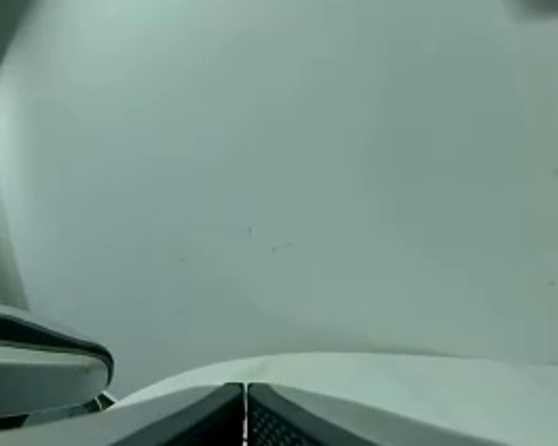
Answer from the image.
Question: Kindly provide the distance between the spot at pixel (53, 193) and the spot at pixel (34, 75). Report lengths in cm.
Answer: 57.5 centimetres

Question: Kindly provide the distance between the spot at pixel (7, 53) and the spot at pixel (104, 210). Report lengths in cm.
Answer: 152.6 centimetres

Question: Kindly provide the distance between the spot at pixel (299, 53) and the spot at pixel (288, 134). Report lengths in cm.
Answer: 13.5 centimetres

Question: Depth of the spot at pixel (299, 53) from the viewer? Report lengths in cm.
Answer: 49.1 centimetres

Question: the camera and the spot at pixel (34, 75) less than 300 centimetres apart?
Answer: Yes

